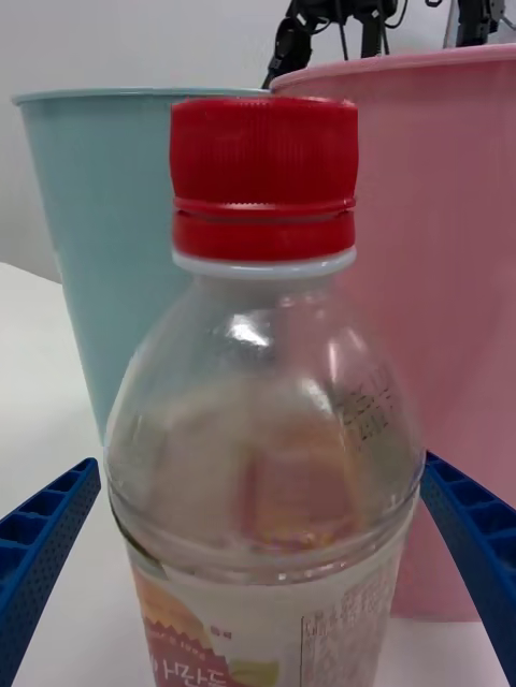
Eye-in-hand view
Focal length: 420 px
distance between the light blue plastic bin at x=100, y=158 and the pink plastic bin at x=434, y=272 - 5.9 in.
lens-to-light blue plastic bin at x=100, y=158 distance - 7.3 in.
